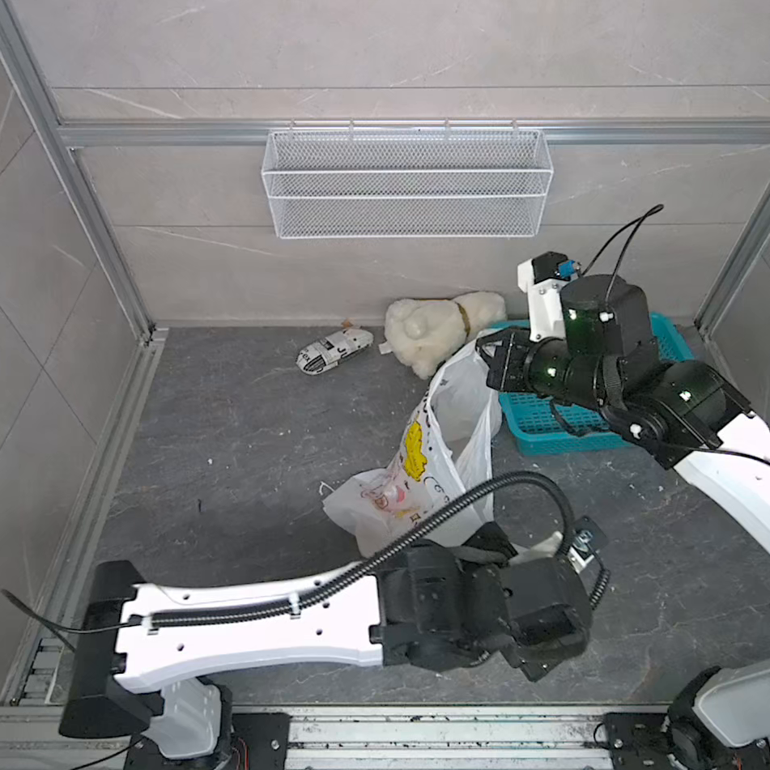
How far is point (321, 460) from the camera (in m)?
1.034
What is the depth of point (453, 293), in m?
1.192
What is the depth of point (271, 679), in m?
0.808
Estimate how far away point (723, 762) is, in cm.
68.8
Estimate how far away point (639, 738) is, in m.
0.754
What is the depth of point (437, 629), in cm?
40.8
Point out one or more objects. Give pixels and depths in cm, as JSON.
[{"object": "white wire mesh basket", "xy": [497, 189], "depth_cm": 90.3}, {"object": "white plush bear toy", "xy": [422, 333], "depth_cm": 106.4}, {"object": "small white toy car", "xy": [325, 354], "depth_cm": 113.7}]
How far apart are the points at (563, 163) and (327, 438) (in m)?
0.618
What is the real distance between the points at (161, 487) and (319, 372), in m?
0.344
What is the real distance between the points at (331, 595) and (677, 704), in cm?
49.0
